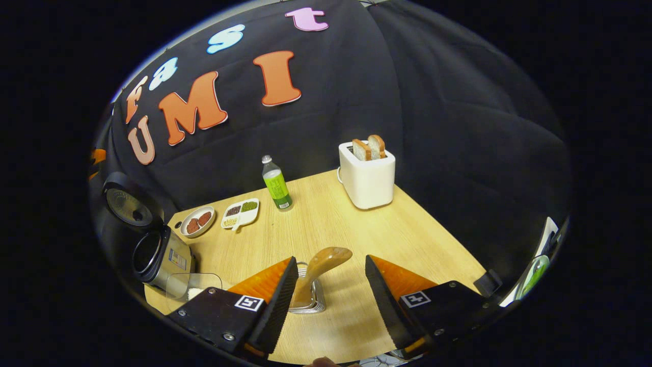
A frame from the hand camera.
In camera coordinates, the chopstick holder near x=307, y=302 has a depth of 17.9 centimetres.
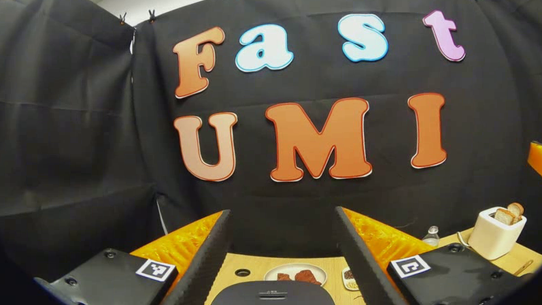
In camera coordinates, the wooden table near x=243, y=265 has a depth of 76.3 centimetres.
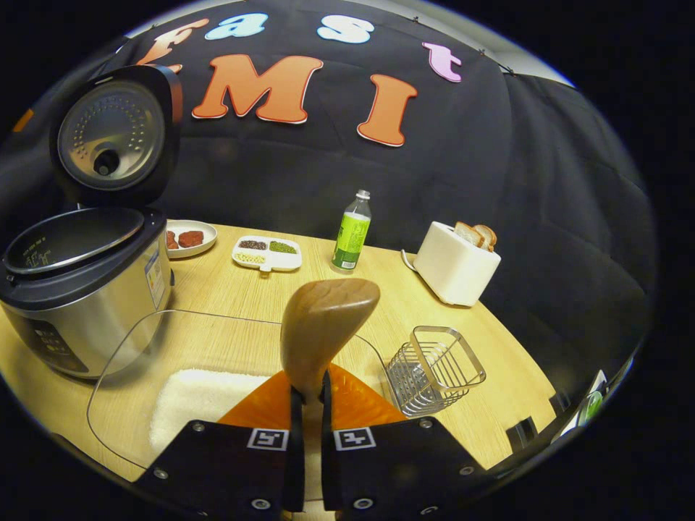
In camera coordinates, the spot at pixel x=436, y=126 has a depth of 60.4 centimetres.
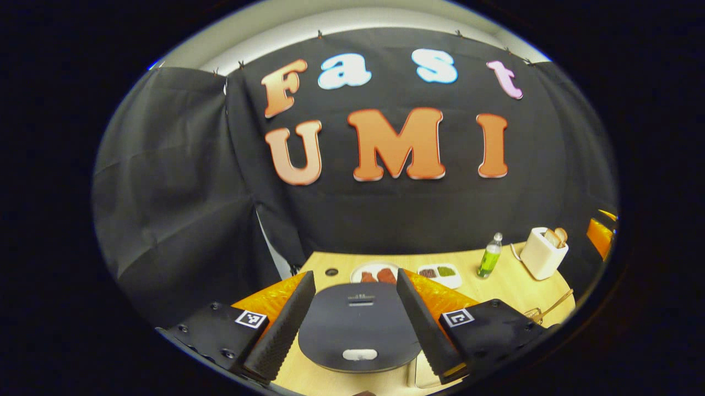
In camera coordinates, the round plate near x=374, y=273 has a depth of 64.2 centimetres.
